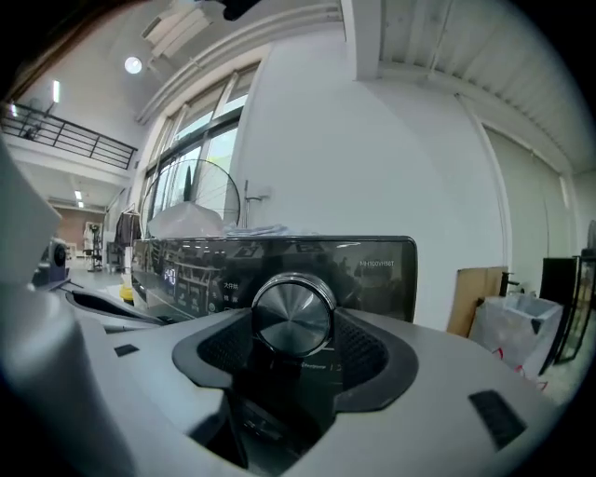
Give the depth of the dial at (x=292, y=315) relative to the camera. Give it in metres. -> Approx. 0.089 metres.
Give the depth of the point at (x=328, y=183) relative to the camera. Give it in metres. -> Approx. 0.831 metres.
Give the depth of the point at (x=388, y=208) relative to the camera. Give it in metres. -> Approx. 0.734 metres.
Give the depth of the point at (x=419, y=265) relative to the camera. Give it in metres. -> Approx. 0.671 metres.
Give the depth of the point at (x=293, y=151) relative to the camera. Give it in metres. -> Approx. 0.896 metres.
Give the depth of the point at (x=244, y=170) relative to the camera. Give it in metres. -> Approx. 0.990 metres.
